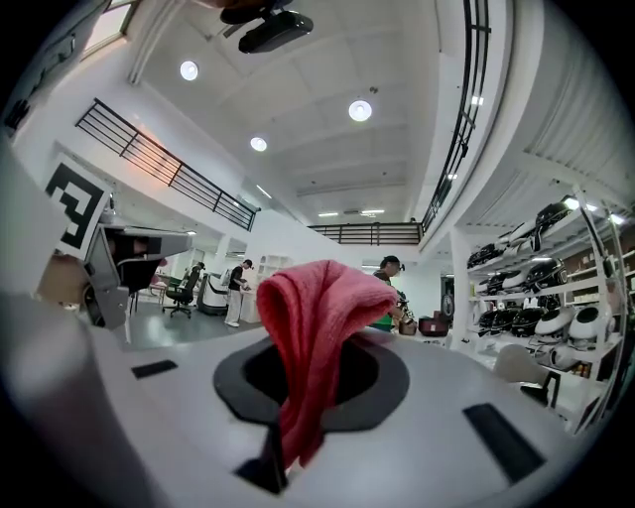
Which has the larger depth value, the cloth at pixel 312,326 or the spot at pixel 337,253?
the spot at pixel 337,253
More than 2.1 meters between the camera and the spot at pixel 284,266? Answer yes or no.
yes
For this image, is the spot at pixel 268,174 less than 8 meters away from the camera? Answer yes or no.
yes
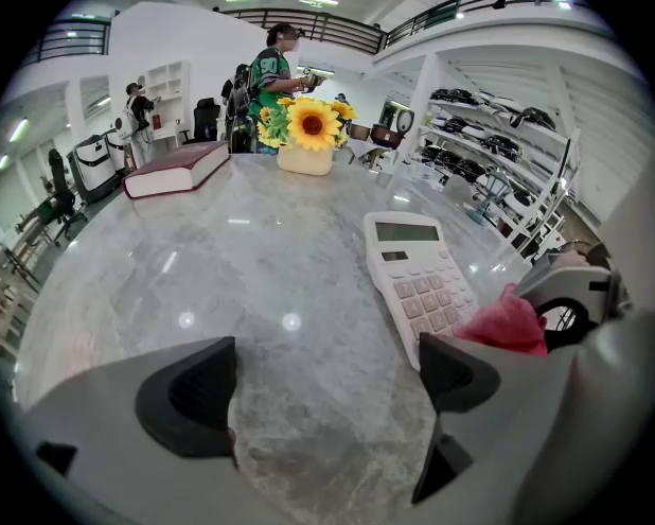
Which has the larger depth value, the spot at pixel 455,184 or the calculator at pixel 422,279?
the spot at pixel 455,184
More than 0.54 meters between the camera and the spot at pixel 213,161? Answer yes or no.
no
For this image, is the spot at pixel 344,382 less than 0.2 meters away from the camera? Answer yes or no.
yes
